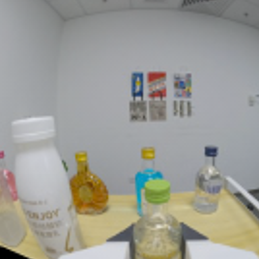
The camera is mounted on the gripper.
<question>In this picture, how far from the camera is the light wooden table seen at [246, 236]?
a) 13.8 cm
b) 8.6 cm</question>
<answer>a</answer>
<question>Please tell me the depth of the dark blue cap seen at [211, 151] as seen from the camera.
a) 20.7 cm
b) 45.2 cm</question>
<answer>a</answer>
<question>Along the viewing direction, how far away is the green cap seen at [157, 192]?
a) 4.4 cm
b) 2.1 cm
c) 20.1 cm
d) 9.4 cm</question>
<answer>d</answer>
<question>Looking at this photo, is pixel [169, 84] farther from the camera than pixel [192, 246]?
a) Yes
b) No</question>
<answer>a</answer>
<question>Does the white cap seen at [33, 128] appear deeper in the image than the yellow cap seen at [149, 153]?
a) No
b) Yes</question>
<answer>a</answer>
<question>Of the amber round-bodied bottle seen at [88, 186] and pixel [56, 192], which is a longer way from the camera?
a) pixel [56, 192]
b) the amber round-bodied bottle seen at [88, 186]</question>
<answer>b</answer>
